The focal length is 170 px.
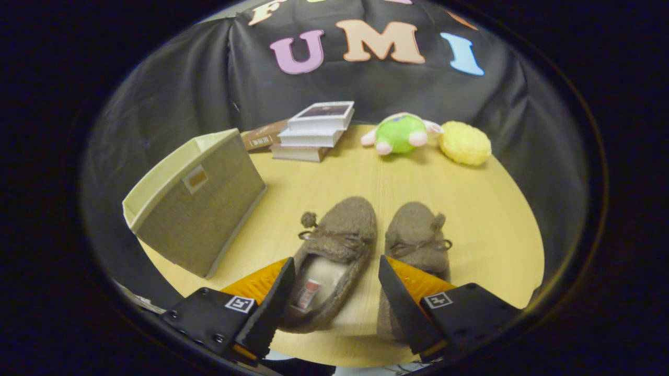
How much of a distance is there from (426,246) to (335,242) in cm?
10.3

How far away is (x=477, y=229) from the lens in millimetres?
229

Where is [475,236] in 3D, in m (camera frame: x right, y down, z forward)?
(0.240, 0.085, 0.220)

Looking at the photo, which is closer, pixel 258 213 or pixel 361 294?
pixel 361 294

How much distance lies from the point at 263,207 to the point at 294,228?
9.6cm

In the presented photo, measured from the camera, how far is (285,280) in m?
0.109

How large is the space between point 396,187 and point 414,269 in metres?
0.244

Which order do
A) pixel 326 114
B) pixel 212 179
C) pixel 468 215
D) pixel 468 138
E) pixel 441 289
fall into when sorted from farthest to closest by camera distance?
pixel 326 114 > pixel 468 138 > pixel 468 215 > pixel 212 179 > pixel 441 289

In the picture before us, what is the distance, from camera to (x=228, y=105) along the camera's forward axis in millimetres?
755

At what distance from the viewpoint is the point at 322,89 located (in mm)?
695

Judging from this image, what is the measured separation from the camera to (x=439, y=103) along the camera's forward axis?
21.82 inches

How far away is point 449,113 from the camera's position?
565 millimetres

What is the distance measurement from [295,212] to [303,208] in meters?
0.017

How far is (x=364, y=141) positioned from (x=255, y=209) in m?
0.355

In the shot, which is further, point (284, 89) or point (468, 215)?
point (284, 89)

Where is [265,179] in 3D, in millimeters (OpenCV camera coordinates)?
(-182, -41, 398)

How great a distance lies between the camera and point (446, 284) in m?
0.082

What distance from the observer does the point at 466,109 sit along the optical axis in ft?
1.653

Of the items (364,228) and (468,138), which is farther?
(468,138)

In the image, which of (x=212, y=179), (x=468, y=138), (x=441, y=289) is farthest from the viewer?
(x=468, y=138)

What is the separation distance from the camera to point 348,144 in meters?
0.500

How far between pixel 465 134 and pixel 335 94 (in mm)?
627

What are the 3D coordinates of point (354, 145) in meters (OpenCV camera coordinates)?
(0.048, -0.166, 0.491)
